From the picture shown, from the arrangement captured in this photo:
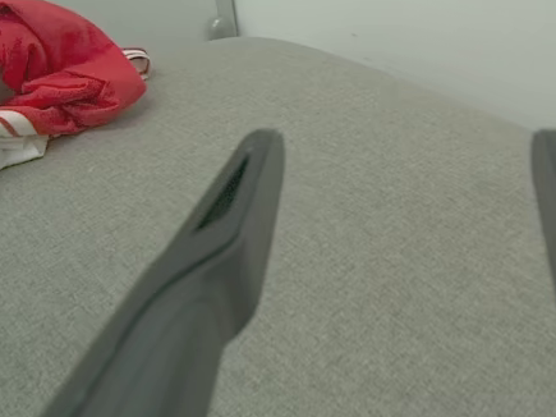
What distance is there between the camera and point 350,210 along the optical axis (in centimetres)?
38.5

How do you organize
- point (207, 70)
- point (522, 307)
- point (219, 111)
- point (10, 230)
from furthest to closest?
1. point (207, 70)
2. point (219, 111)
3. point (10, 230)
4. point (522, 307)

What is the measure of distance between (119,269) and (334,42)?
1.894ft

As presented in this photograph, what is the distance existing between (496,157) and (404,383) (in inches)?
8.22

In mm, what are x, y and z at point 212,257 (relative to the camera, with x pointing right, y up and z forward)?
(-8, -6, 86)

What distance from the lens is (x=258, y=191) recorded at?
97mm

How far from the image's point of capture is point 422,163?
0.426 metres

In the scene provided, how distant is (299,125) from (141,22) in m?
0.567

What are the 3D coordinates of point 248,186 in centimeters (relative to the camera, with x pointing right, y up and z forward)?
(-0.4, 0.4, 9.7)

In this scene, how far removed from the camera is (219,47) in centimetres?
65.1

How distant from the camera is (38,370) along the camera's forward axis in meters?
0.323

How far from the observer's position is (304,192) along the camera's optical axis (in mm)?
405

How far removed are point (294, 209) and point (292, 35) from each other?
595 mm

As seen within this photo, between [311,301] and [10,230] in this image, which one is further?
[10,230]

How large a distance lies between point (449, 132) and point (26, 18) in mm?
324

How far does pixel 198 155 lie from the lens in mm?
455

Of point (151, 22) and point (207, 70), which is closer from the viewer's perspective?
point (207, 70)

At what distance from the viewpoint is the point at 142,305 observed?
0.266ft

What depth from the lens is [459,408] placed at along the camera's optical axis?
0.885ft

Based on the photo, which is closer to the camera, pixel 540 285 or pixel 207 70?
pixel 540 285

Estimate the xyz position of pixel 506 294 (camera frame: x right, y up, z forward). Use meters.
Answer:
(0.117, -0.045, 0.316)

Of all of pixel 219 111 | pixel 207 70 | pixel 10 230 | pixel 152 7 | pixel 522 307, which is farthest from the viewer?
pixel 152 7
